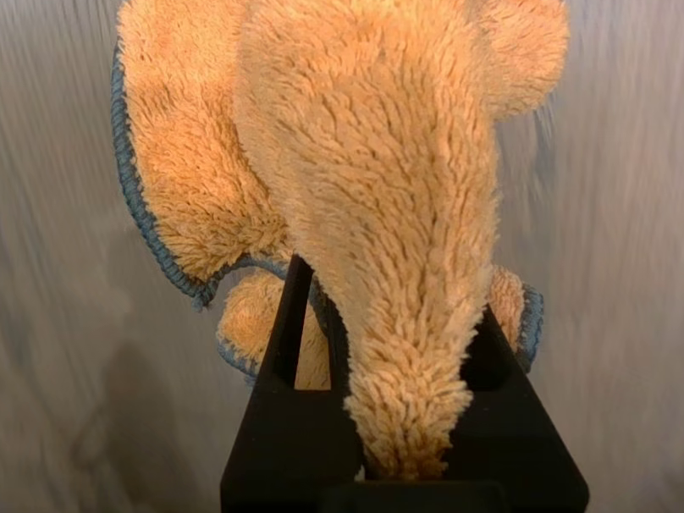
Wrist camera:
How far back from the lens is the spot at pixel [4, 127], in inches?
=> The spot at pixel [4, 127] sits about 13.3 inches away.
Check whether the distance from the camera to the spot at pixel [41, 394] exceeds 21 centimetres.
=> Yes.
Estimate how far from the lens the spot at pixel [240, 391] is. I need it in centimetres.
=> The spot at pixel [240, 391] sits about 44.1 centimetres away.
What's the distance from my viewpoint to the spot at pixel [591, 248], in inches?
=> 16.7 inches or so.
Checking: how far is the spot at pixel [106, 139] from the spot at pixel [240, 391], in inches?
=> Around 8.6 inches.
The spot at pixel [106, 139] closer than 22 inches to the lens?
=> Yes.
